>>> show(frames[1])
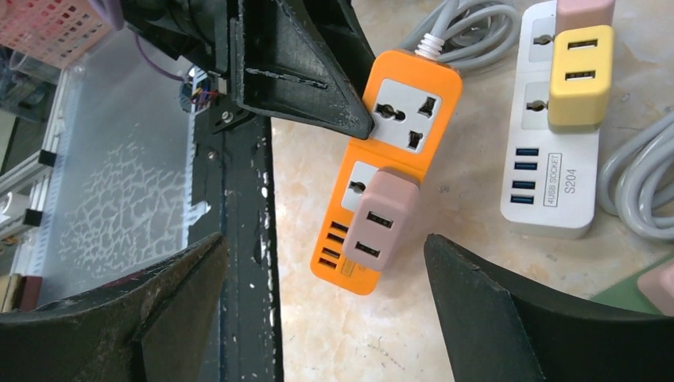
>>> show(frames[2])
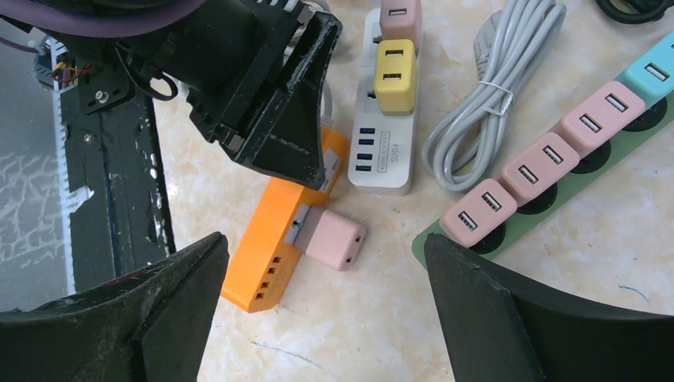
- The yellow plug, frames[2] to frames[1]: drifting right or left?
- right
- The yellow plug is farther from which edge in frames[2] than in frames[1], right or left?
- right
